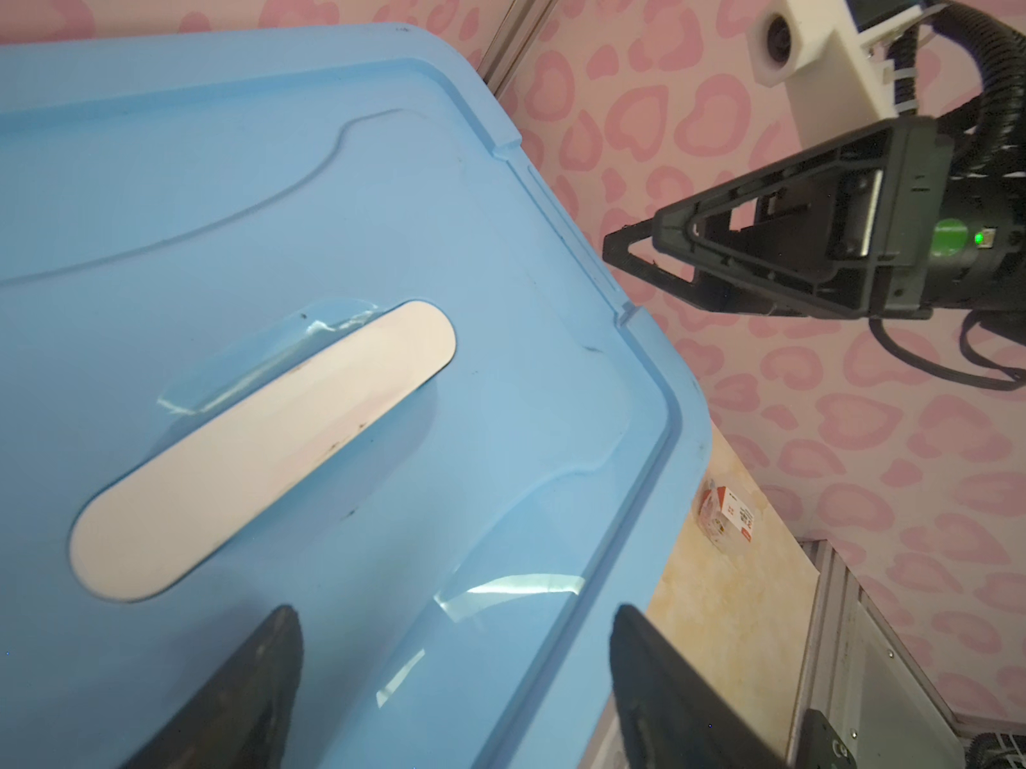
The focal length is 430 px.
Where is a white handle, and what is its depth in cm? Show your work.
Position in the image: (264, 446)
Endpoints: (232, 406), (291, 488)
Apparent size = sqrt((291 - 232)^2 + (488 - 406)^2) = 101 px
True size ≈ 2.4 cm
Distance = focal length * true size / apparent size = 430 * 2.4 / 101 = 10.2 cm
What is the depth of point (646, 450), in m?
0.18
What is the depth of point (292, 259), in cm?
13.4
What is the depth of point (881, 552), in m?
0.54
